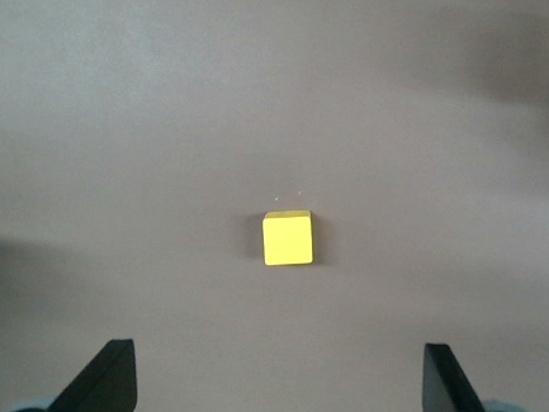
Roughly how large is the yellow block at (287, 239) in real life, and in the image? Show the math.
Actual span ≈ 5.5 cm
Edges: (286, 211), (288, 264)
Apparent span = √((288 - 286)² + (264 - 211)²) = 53 px
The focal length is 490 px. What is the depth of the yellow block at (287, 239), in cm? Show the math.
Depth = focal length × actual span / apparent span = 490 × 5.5 / 53 = 50.8 cm
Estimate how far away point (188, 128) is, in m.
0.552
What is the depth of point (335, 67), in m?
0.545
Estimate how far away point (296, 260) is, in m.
0.510
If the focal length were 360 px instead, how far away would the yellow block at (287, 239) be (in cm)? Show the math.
Depth = focal length × actual span / apparent span = 360 × 5.5 / 53 = 37.4 cm
